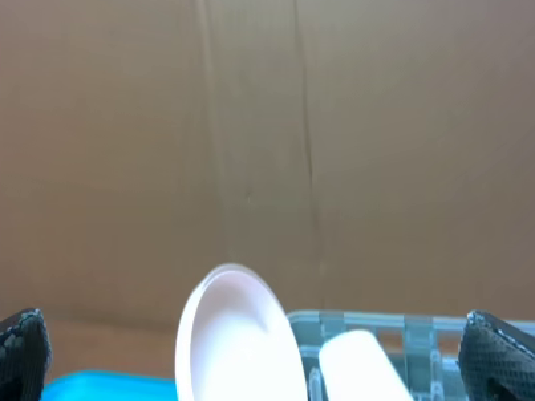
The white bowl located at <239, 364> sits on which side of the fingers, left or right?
From what I can see, left.

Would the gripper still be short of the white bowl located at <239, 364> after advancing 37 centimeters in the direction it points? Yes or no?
No

